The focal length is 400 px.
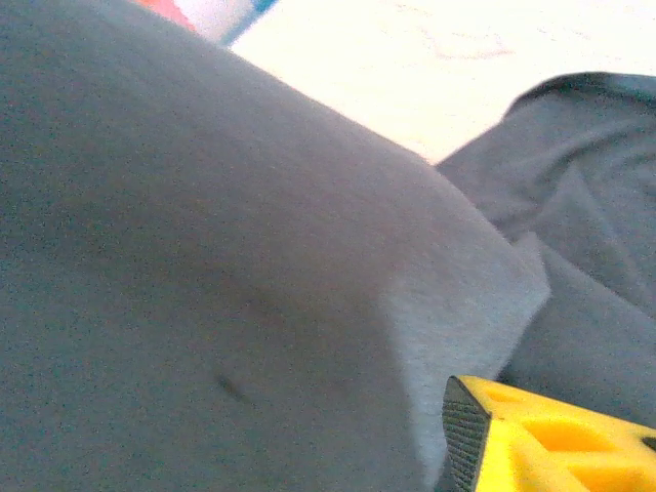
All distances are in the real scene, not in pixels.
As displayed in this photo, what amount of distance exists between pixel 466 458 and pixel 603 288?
0.535 ft

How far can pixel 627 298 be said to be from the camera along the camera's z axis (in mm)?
201

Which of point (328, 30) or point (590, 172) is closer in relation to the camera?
point (590, 172)

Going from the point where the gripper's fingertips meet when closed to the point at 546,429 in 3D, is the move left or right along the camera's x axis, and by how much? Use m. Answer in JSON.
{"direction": "right", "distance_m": 0.038}

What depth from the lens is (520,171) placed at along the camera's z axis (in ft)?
0.864

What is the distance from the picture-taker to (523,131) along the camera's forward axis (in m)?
0.279

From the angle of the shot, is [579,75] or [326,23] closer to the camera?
[579,75]

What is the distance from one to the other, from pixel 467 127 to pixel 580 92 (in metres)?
0.074

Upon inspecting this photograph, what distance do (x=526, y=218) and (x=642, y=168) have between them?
73 mm

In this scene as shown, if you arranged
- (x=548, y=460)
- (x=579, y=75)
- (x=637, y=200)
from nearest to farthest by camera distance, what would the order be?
(x=548, y=460)
(x=637, y=200)
(x=579, y=75)

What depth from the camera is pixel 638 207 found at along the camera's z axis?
9.06 inches

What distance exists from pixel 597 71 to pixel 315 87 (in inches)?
9.32

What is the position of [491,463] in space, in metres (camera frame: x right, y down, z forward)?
(0.029, 0.038, 0.070)

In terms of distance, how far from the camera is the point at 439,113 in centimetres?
32.1

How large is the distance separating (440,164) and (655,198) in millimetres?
126

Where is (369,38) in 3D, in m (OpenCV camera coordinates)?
(0.046, -0.208, 0.399)

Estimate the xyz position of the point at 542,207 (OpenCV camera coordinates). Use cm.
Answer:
(13.5, -2.5, 24.7)

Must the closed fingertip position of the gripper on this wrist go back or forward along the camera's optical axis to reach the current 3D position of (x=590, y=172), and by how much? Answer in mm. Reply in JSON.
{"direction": "forward", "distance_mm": 157}

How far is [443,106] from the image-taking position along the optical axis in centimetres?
32.3

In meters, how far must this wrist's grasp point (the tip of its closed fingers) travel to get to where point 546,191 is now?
0.222

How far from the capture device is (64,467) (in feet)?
0.199

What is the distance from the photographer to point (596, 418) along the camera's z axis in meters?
0.069

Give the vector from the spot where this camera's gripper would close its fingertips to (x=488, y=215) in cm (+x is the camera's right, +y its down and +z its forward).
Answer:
(10.4, -5.5, 16.4)

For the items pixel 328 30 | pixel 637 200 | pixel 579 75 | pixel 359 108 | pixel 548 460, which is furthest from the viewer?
pixel 328 30

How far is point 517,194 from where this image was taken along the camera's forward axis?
0.844 ft

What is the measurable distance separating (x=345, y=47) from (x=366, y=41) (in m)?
0.022

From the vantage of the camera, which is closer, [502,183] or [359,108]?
[502,183]
